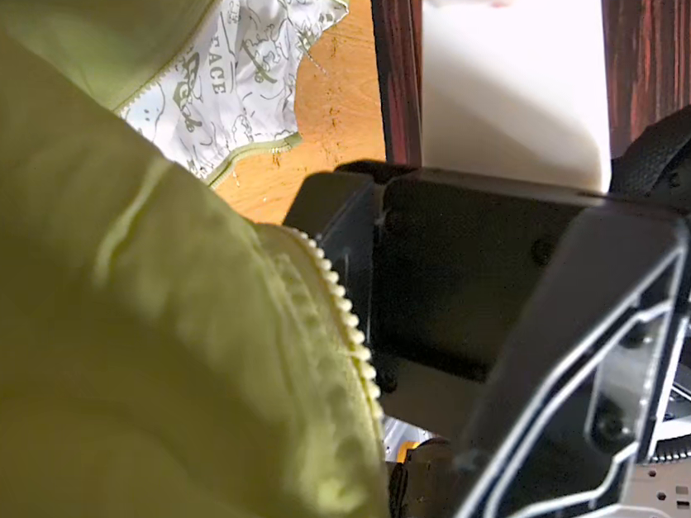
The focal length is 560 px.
[request] In three-dimensional space, how far apart are the spot at <384, 34> and the spot at <438, 14>? Answer in m.
[reply] The distance from the spot at <384, 34> to the spot at <438, 14> is 0.680 metres.
[request] Checking: how far is the spot at <283, 2> from my camera right now? Answer in m.
[reply] From the lens, the spot at <283, 2> is about 0.466 metres away.
[request] Which has the larger distance to the camera, the spot at <436, 26> or the spot at <384, 34>?
[reply] Of the spot at <436, 26> and the spot at <384, 34>, the camera is farther from the spot at <384, 34>.
[request] What depth would a depth sensor at the camera report for the spot at <439, 58>? Answer in m.
[reply] In this image, the depth of the spot at <439, 58> is roughly 0.128 metres.
[request] Does the spot at <683, 492> fall at a range of less than 0.21 metres from the camera? Yes or no?
[reply] No
[request] Determine whether the spot at <438, 14> is positioned farther from the camera than the spot at <390, 21>. Yes or no?
[reply] No
